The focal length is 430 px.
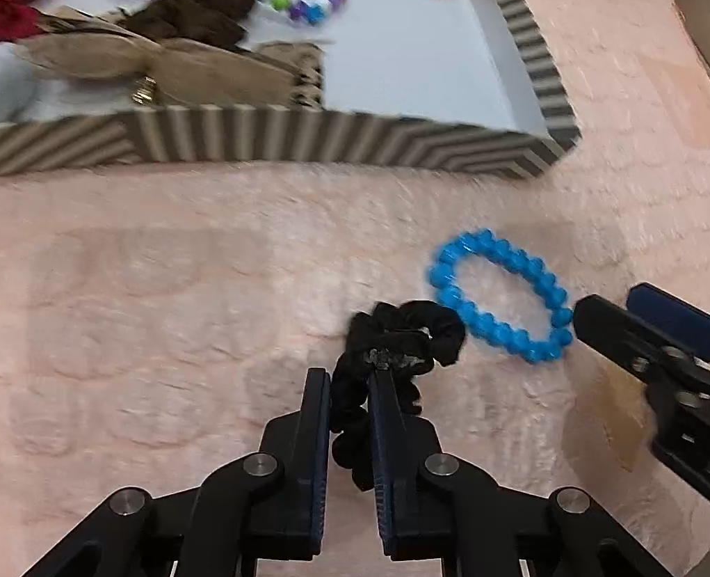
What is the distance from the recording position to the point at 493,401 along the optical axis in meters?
0.160

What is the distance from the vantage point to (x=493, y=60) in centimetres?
20.9

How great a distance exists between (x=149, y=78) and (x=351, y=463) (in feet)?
0.512

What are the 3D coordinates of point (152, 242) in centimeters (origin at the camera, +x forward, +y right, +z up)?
(14.4, -7.4, 1.7)

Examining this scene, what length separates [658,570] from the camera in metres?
0.047

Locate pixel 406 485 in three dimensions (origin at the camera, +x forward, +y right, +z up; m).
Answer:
(0.077, 0.010, -0.038)

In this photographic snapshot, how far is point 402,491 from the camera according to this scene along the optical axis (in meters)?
0.075

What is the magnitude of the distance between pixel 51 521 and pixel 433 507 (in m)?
0.135

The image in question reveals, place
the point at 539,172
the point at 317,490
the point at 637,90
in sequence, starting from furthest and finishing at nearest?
the point at 637,90, the point at 539,172, the point at 317,490

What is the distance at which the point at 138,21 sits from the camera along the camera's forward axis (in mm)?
139

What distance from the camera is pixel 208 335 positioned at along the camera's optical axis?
0.141 meters

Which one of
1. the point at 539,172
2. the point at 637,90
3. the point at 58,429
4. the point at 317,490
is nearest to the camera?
the point at 317,490

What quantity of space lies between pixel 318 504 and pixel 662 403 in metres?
0.095

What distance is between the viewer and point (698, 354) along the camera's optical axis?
0.453 feet

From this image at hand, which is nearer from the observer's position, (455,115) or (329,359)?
(329,359)

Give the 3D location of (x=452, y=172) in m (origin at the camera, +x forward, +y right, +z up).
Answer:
(0.183, 0.043, 0.052)

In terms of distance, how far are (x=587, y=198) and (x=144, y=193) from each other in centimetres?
21.4

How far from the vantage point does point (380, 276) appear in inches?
6.38

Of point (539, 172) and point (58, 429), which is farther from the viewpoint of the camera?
point (539, 172)

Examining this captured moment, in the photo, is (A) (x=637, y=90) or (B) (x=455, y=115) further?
(A) (x=637, y=90)

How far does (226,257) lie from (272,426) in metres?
0.075

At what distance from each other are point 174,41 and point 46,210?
0.082 meters

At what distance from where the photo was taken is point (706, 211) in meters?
0.244
